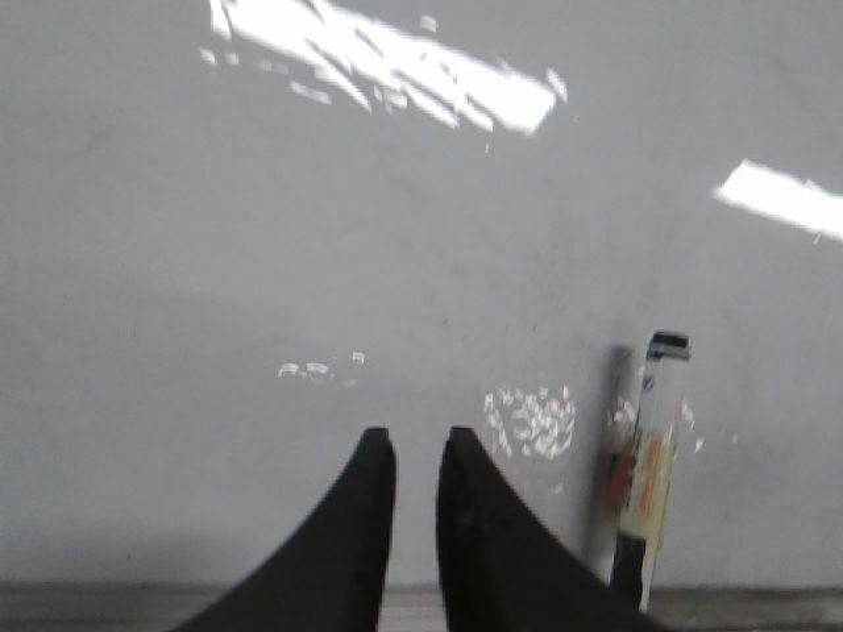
**Question:** Would you say the pale slotted ledge at column 45, row 608 is left or right of the gripper?
**Answer:** left

**Question:** in the cam frame, jaws up or down toward the pale slotted ledge at column 45, row 608
**Answer:** down

**Question:** How far forward must the end effector still travel before its fingertips draw level with the pale slotted ledge at column 45, row 608, in inches?
**Answer:** 2.2

